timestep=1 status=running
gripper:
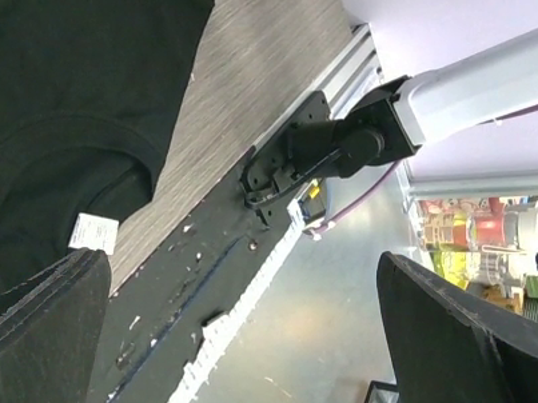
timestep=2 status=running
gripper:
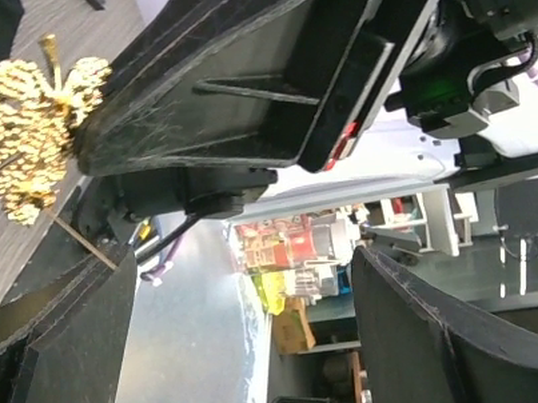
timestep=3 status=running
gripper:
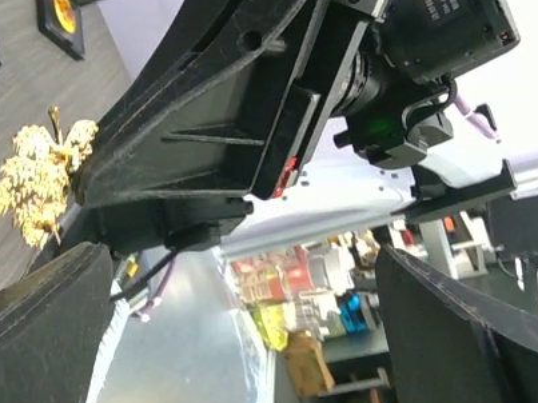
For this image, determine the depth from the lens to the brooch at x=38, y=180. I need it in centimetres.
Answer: 15.0 cm
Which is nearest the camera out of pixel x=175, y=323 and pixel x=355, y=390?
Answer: pixel x=175, y=323
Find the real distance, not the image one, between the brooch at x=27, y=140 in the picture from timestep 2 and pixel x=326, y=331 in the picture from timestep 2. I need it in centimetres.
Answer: 488.6 cm
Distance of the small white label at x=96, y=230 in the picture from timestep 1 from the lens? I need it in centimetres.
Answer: 36.4 cm
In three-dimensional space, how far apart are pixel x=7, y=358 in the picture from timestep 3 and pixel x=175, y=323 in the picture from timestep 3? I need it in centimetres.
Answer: 58.0 cm
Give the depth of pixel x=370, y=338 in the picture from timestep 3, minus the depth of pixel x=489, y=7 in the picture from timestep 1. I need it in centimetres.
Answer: 392.1 cm
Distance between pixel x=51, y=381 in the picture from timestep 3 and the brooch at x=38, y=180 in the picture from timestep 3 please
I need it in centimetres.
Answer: 6.6 cm
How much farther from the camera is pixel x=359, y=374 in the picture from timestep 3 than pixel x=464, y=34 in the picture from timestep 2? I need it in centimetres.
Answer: 449.6 cm
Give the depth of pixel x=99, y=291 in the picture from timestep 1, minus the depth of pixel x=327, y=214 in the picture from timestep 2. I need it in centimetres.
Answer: -79.8 cm
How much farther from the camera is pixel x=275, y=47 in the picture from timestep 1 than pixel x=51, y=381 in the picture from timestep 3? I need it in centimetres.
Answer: 48.3 cm
